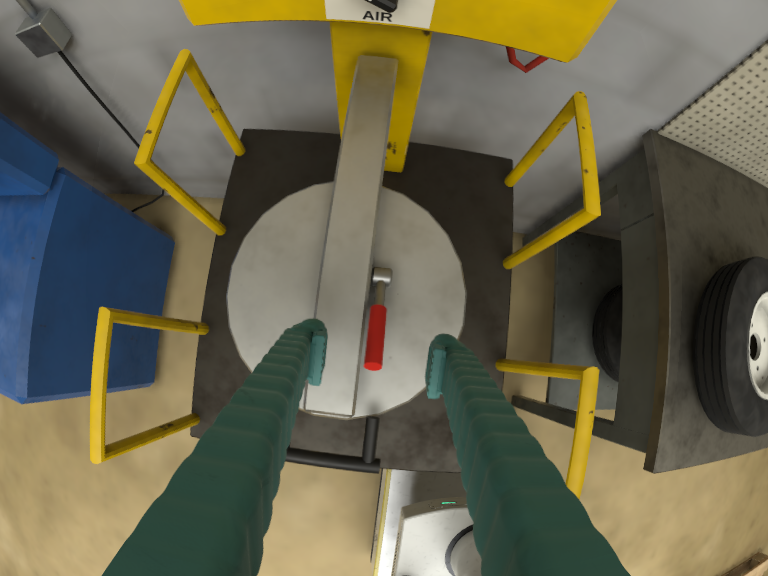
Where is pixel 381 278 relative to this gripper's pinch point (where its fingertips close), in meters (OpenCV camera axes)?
(0.003, -0.065, 0.072)

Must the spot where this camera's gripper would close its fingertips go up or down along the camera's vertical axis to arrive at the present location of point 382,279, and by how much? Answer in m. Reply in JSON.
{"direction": "up", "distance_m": 0.064}

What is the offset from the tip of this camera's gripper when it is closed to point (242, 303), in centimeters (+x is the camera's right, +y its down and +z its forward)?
(-14.5, -3.9, 8.6)

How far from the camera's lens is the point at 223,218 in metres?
0.713

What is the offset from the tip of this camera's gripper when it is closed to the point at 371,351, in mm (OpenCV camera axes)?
(-5, -2, 19)

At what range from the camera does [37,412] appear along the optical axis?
1317 mm

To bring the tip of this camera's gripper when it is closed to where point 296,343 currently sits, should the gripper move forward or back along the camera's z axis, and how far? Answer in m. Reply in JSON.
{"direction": "back", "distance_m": 0.062}

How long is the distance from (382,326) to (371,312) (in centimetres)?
1.9

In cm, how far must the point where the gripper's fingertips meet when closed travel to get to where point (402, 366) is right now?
9.1

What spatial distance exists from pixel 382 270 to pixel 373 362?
3.97 inches

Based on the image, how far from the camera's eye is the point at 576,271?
130.5cm

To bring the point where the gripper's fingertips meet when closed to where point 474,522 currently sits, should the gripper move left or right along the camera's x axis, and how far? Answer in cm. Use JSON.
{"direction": "right", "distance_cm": 3.6}

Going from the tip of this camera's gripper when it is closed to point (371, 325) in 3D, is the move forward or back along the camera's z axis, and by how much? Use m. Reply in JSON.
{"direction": "forward", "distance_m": 0.037}

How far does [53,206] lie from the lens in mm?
728

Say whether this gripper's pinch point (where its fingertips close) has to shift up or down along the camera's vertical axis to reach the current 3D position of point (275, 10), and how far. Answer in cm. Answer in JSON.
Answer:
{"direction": "up", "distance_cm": 33.5}

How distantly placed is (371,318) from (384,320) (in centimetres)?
1.2

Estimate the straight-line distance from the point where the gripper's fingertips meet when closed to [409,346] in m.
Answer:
0.093

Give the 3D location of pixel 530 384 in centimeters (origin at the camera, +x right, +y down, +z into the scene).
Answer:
(61.5, 40.5, 147.6)

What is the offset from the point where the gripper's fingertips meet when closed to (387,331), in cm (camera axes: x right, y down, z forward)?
(0.9, -1.1, 8.9)

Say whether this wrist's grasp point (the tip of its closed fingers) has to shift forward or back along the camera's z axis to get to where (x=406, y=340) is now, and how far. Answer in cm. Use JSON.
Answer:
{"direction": "forward", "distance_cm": 8.8}
